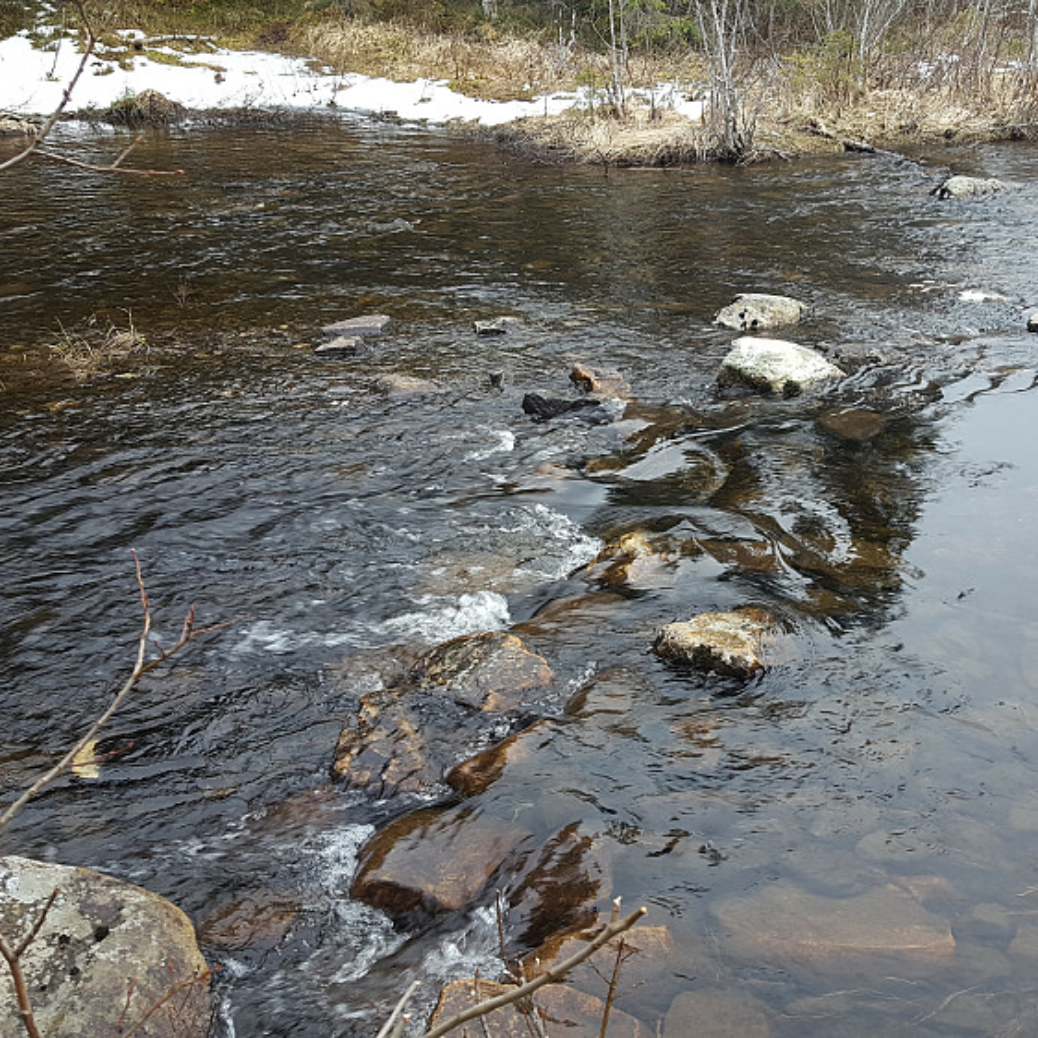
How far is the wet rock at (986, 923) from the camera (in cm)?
397.9
